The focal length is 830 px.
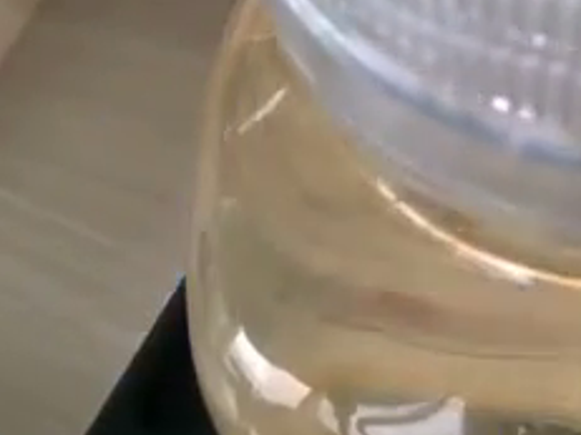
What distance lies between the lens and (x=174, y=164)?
53.4 centimetres

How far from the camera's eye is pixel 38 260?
552 mm

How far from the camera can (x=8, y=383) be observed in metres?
0.513

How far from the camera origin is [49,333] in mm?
516

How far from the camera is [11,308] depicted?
0.543m

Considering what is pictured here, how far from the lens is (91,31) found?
0.644m

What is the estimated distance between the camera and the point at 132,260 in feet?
1.682
